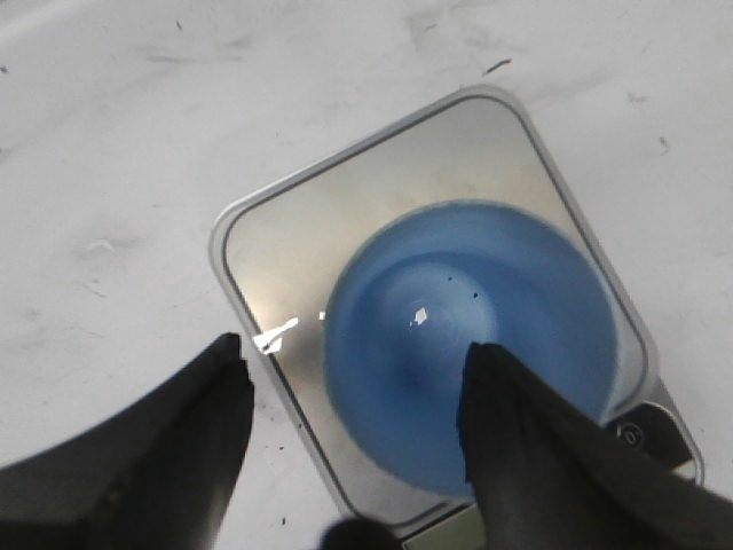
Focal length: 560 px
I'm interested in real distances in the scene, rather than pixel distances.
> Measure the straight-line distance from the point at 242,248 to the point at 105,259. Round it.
8 centimeters.
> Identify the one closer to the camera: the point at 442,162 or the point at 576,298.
The point at 576,298.
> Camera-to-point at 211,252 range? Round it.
26 centimeters.
